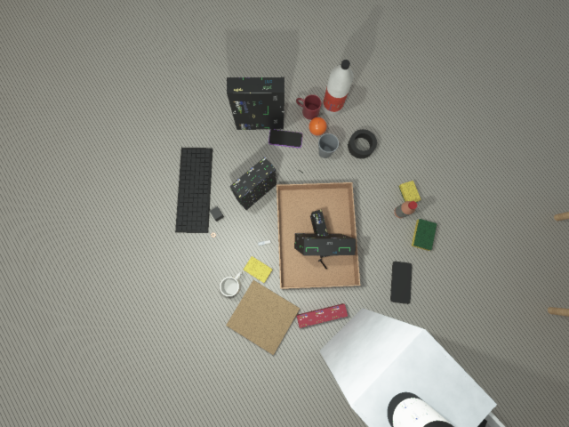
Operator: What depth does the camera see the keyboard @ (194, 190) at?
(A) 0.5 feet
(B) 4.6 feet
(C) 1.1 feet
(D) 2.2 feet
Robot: (B)
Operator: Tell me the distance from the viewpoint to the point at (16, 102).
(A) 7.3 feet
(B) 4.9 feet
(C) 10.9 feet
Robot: (B)
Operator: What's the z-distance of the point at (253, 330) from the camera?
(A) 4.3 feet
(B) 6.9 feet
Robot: (A)
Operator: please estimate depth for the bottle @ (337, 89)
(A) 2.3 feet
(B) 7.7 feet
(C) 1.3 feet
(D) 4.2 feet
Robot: (D)
